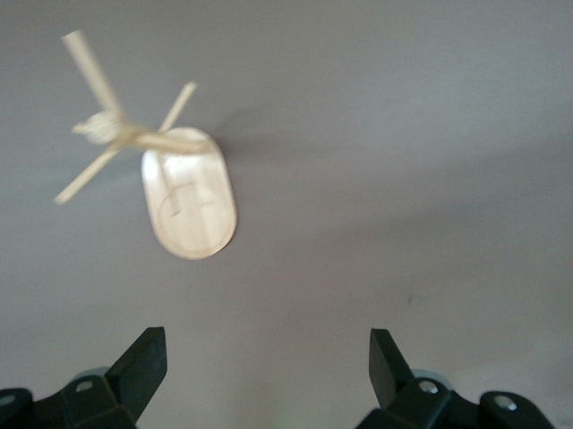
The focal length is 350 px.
Q: Is the spot at <440, 113> out past 0.4 m from the camera? Reply YES or NO.
A: YES
Q: Is the spot at <138, 14> less than 0.3 m from the camera? Reply YES or NO.
A: NO
Q: Where along the depth axis is the spot at <54, 82>, counting from the camera?
A: 0.544 m
Q: What depth does the camera see the spot at <378, 189> at?
A: 0.623 m
Q: How far away does the spot at <303, 151> sit from the point where this was shot?
A: 0.600 m
Q: Guess how far the spot at <131, 307> is from the lens.
A: 0.600 m
Q: Estimate the distance from the camera to the spot at <294, 334>.
A: 0.639 m
